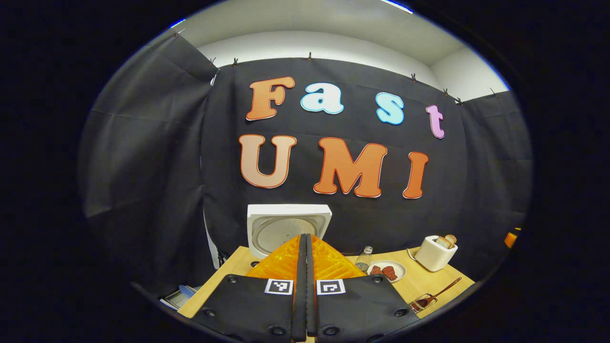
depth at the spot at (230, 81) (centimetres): 74.6
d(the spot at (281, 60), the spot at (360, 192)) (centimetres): 104.3
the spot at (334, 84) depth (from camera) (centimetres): 72.0
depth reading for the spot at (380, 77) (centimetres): 69.5
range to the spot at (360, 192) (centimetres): 74.1
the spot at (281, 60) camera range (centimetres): 72.7
